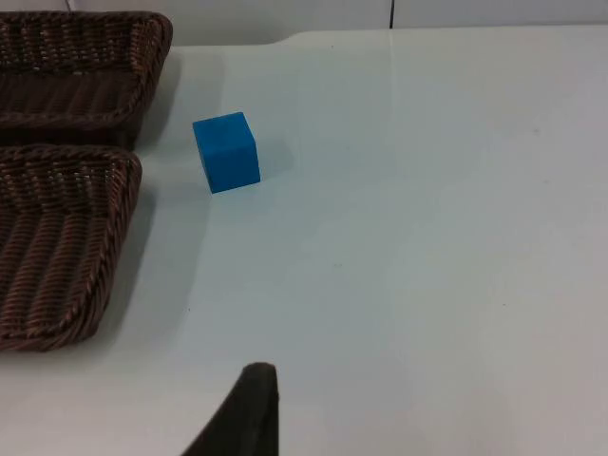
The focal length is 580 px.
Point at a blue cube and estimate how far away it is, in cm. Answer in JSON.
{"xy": [226, 151], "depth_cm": 51.5}
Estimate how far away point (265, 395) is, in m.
0.099
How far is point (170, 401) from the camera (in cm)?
41.4
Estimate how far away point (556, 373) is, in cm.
41.6
